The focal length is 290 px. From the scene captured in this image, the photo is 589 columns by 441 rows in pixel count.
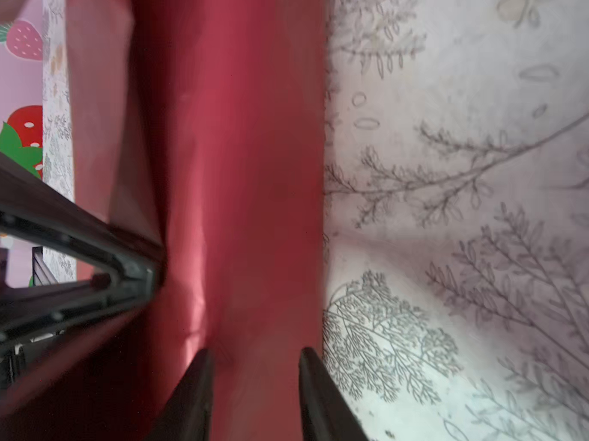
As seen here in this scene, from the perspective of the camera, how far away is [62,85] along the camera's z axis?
394 millimetres

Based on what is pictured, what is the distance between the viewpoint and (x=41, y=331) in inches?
3.41

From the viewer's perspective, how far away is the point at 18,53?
0.47m

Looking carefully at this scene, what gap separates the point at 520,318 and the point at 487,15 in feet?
0.32

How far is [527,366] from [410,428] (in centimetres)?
5.2

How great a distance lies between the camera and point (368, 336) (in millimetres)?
142

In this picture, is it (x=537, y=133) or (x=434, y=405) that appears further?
(x=434, y=405)

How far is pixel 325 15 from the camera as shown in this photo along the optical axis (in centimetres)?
13.8

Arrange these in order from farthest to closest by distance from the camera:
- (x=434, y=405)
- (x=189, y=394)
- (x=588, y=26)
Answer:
1. (x=434, y=405)
2. (x=588, y=26)
3. (x=189, y=394)

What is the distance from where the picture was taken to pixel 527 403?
0.11 meters

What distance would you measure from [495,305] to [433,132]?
0.204 ft

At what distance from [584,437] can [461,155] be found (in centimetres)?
8.9

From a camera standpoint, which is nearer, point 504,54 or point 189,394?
point 189,394

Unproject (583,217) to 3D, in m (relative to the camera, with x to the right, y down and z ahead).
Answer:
(0.085, -0.001, 0.099)

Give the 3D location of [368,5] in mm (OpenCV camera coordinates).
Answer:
(32, -90, 128)

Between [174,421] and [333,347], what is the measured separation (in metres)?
0.10

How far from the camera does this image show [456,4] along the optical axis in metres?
0.11

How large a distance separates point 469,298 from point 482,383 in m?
0.03

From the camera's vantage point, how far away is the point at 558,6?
0.317 feet

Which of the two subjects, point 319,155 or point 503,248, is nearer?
point 503,248

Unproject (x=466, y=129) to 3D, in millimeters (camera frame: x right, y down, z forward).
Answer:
(62, -32, 113)

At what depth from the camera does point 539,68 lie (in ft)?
0.33

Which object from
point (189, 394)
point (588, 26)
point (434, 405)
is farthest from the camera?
point (434, 405)
